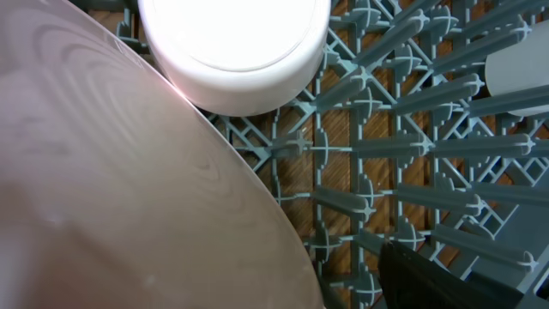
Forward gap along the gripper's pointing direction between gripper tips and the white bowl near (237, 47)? 7.3 cm
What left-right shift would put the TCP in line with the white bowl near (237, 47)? Left: 1.7 cm
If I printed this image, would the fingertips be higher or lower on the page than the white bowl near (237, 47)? Lower
